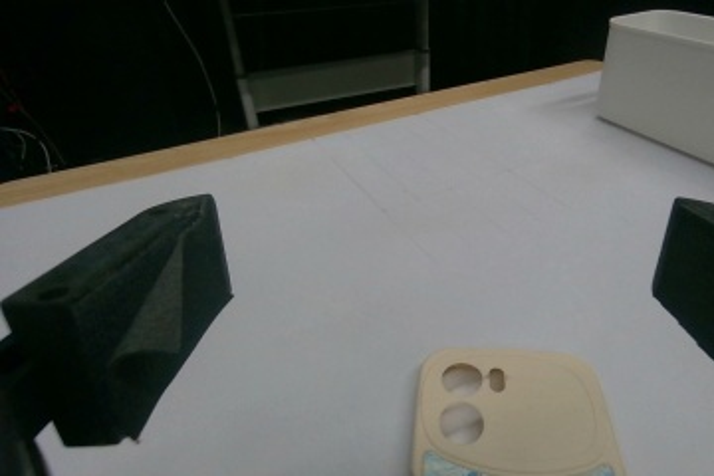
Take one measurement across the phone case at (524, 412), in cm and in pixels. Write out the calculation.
Real span ≈ 8.4 cm
Opposite edges: (415, 412), (607, 412)
Span in pixels = 607 - 415 = 192 px
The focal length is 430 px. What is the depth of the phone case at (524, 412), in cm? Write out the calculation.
Distance = focal length · real span / span in pixels = 430 · 8.4 / 192 = 18.8 cm
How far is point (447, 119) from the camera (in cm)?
46.4
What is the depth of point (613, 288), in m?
0.258
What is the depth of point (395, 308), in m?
0.245
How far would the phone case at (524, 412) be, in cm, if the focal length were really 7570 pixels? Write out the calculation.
Distance = focal length · real span / span in pixels = 7570 · 8.4 / 192 = 331.2 cm
